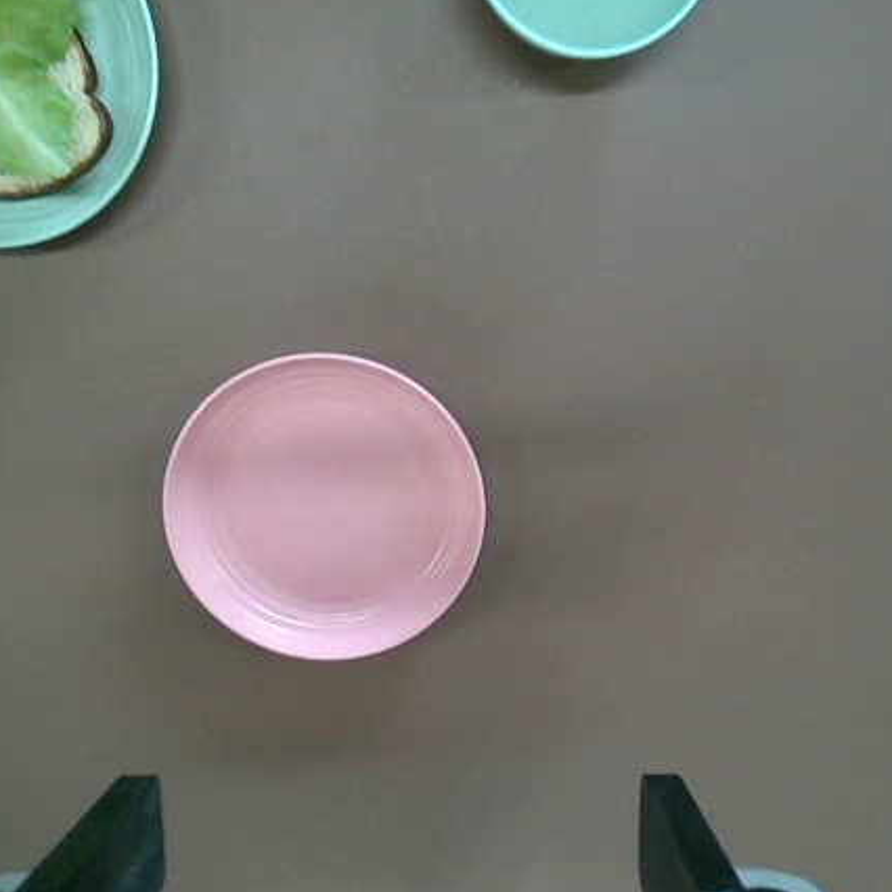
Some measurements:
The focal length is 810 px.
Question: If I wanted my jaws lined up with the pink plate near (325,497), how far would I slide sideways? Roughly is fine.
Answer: 7 centimetres left, more or less.

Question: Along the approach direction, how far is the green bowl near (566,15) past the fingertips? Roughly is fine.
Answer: Approx. 30 centimetres.

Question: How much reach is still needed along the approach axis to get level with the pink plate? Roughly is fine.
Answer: 36 centimetres along the approach axis.

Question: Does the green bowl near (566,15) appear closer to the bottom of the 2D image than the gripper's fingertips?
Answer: No.

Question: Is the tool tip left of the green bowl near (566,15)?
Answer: Yes.

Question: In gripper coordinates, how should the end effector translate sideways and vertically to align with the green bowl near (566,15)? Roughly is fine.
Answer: The gripper should go 7 centimetres right and 29 centimetres up.

